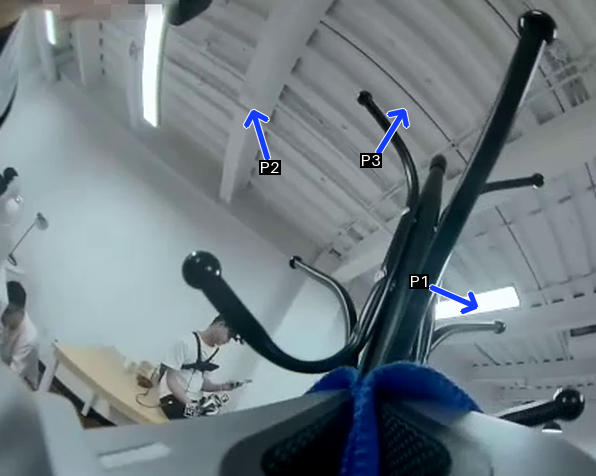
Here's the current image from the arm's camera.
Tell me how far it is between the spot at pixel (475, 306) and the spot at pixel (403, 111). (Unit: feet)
Just about 5.1ft.
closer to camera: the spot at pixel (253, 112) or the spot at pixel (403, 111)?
The spot at pixel (403, 111) sits closer.
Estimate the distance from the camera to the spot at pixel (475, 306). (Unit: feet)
4.0ft from the camera.
